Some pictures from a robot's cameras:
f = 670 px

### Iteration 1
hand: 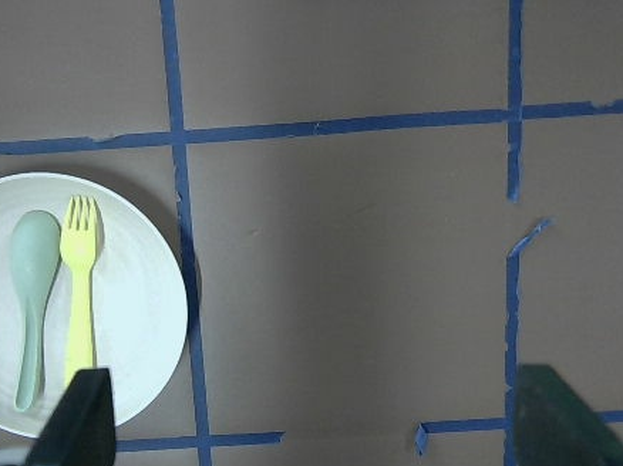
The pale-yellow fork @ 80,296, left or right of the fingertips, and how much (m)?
0.152 m left

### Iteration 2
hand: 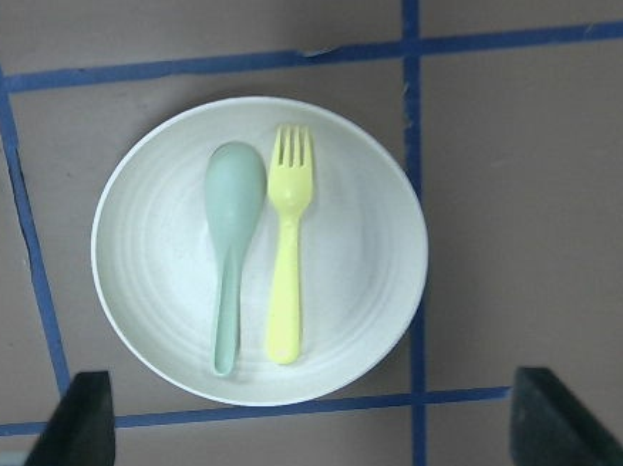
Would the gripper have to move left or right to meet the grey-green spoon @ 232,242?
left
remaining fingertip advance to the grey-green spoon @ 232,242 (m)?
0.244 m
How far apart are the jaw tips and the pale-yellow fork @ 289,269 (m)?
0.249 m

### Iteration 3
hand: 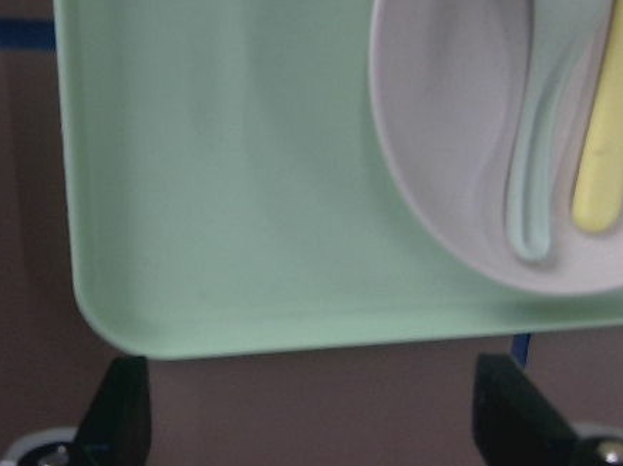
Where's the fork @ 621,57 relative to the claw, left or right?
right
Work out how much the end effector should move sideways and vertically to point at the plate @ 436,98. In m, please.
0.045 m right and 0.066 m up
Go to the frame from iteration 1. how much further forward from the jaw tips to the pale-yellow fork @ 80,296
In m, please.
0.312 m
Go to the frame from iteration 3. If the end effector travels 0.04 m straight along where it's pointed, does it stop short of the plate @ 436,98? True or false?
true
